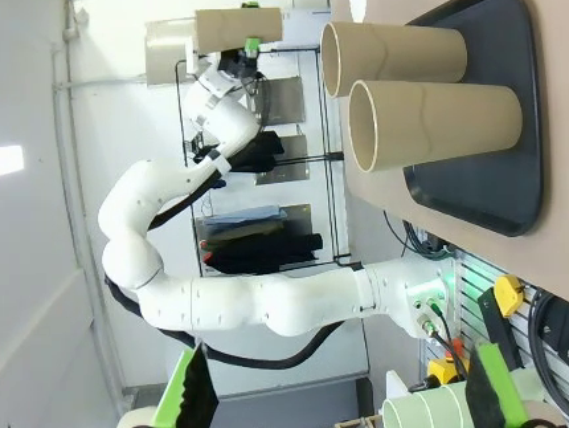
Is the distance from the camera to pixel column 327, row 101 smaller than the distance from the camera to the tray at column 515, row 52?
No.
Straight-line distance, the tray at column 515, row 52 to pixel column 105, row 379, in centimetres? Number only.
450.9
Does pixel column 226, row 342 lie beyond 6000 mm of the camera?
No.
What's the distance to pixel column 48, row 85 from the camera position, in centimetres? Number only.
368.8
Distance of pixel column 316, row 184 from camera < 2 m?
No.
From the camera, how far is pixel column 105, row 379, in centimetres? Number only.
412.1
